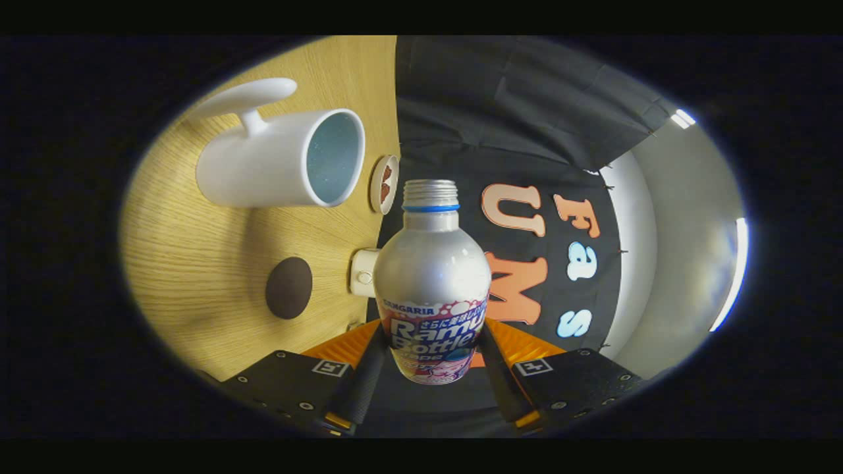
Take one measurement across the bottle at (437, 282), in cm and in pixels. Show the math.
True size ≈ 5.9 cm
Endpoints: (374, 282), (490, 282)
Size in the image = 490 − 374 = 116 px
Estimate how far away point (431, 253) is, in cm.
9.7
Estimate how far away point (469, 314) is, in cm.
10.3
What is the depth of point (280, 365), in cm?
6.4
